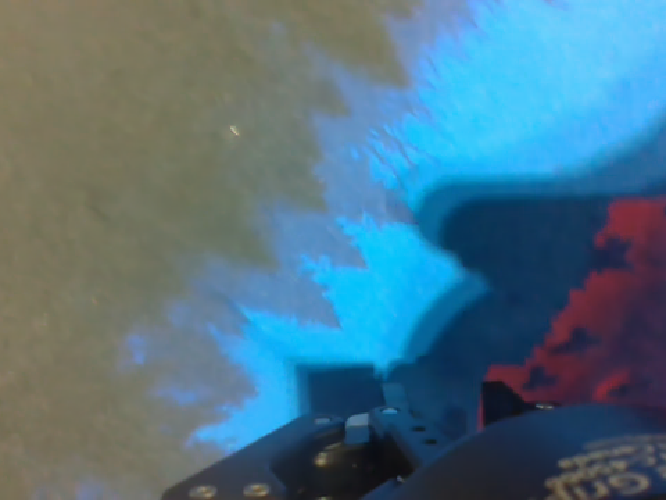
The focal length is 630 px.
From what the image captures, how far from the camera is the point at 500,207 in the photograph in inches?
9.05

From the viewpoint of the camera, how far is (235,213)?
23.1 cm

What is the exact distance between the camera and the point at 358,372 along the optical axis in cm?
23.7

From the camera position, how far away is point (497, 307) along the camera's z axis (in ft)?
0.77

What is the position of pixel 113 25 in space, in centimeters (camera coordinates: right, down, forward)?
(-7.8, -8.0, 22.5)

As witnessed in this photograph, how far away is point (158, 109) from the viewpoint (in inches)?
8.96

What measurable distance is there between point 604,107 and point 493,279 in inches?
2.88

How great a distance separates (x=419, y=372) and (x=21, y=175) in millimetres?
164

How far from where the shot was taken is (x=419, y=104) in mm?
226

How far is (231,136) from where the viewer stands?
0.23 m

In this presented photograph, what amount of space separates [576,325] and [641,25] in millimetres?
110

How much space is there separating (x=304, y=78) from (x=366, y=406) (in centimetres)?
12.4

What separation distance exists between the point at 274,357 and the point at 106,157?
0.10 m

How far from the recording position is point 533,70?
0.23 m

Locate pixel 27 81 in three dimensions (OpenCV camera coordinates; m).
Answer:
(-0.109, -0.060, 0.227)

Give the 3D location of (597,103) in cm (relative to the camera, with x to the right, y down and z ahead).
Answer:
(9.5, -5.3, 22.6)

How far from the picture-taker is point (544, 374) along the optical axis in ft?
0.77

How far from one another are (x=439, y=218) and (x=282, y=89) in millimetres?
74
